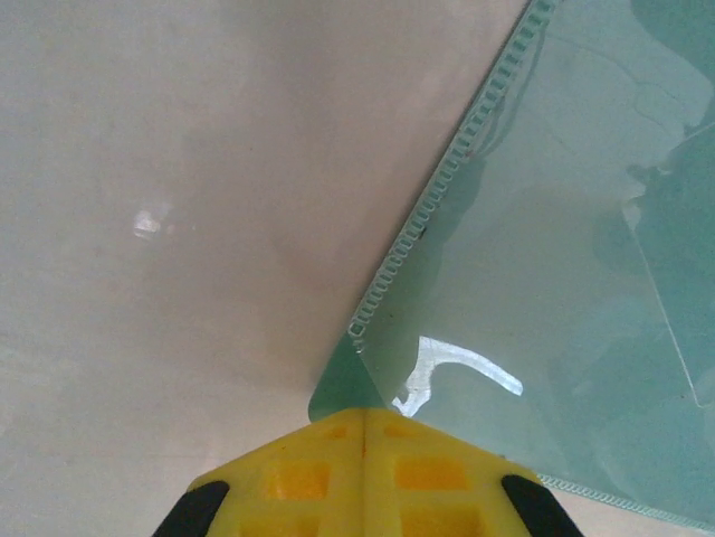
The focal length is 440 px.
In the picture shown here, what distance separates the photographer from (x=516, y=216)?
3.27 inches

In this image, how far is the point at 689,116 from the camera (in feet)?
0.249

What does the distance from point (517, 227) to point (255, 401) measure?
69 millimetres

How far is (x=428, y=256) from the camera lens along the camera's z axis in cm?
8.6

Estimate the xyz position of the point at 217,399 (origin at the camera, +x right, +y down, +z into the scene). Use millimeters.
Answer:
(-32, 30, 100)

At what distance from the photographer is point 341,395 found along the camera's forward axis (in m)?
0.100

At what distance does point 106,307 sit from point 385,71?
68 millimetres

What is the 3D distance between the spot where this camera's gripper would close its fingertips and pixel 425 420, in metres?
0.020

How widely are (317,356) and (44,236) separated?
0.056 meters

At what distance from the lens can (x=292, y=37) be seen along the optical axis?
0.066 m

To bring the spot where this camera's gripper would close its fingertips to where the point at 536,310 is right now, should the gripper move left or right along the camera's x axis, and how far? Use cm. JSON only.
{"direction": "right", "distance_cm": 3.7}

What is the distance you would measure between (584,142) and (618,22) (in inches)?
0.73

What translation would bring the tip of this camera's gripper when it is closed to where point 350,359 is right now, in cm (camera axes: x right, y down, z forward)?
(-0.3, -1.5, 0.2)

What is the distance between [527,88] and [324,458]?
0.069m

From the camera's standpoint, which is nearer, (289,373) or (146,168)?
(146,168)

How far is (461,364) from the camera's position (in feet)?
0.324

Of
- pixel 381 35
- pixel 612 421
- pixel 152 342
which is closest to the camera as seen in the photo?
pixel 381 35

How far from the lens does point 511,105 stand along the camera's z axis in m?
0.073

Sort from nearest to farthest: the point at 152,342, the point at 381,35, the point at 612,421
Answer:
the point at 381,35 → the point at 152,342 → the point at 612,421

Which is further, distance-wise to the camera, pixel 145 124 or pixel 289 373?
pixel 289 373

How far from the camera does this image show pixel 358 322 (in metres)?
0.092

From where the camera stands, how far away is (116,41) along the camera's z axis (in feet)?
0.211

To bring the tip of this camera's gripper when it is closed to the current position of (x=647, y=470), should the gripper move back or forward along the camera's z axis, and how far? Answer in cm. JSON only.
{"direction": "forward", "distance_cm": 3.0}

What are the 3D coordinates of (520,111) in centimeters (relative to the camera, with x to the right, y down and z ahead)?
(2.7, -2.6, 7.4)

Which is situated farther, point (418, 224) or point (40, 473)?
point (40, 473)

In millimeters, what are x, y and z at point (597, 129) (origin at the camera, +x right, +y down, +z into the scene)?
(42, -24, 76)
